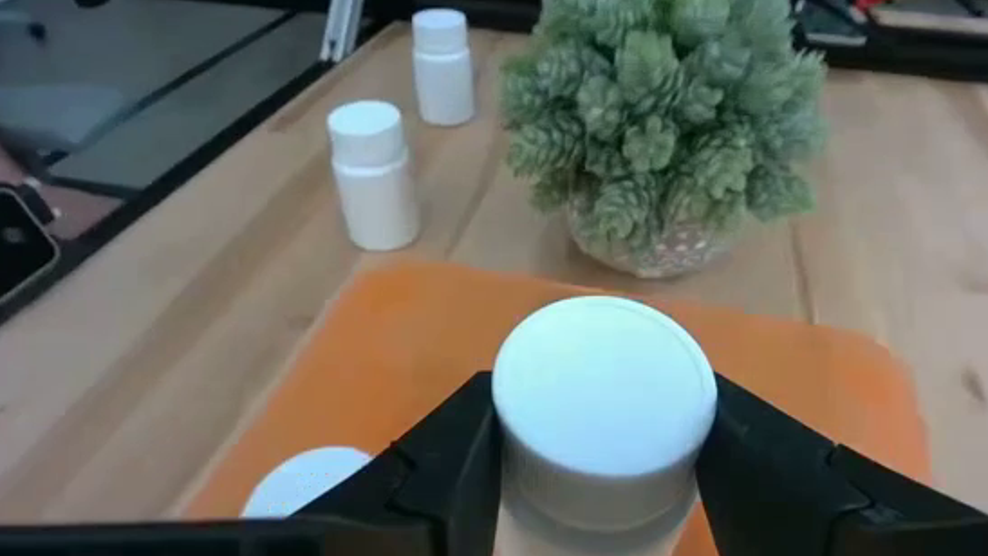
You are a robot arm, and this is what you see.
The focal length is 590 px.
- For someone opposite the camera, to bring the bottle at 441,56 closer to the cap at 602,370, should I say move it to your right or left?
- left
- As the camera sees it, on which side, right or left, is the cap at 602,370 free to be touched without a sideways swipe also catching the bottle at 441,56?
- right
